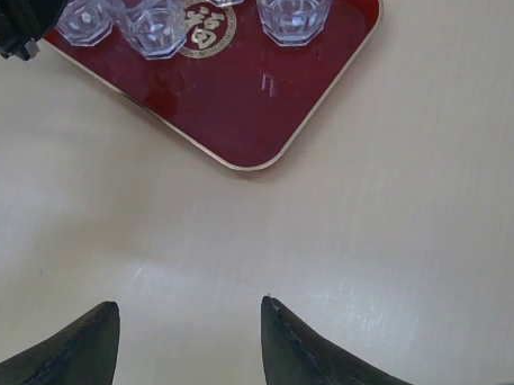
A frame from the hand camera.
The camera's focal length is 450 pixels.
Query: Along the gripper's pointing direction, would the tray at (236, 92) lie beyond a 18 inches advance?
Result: no
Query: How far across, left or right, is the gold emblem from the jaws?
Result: 0.5 inches to the right
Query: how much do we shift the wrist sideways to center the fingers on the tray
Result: 1.2 inches to the right
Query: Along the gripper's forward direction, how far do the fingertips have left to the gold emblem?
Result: 10.9 inches
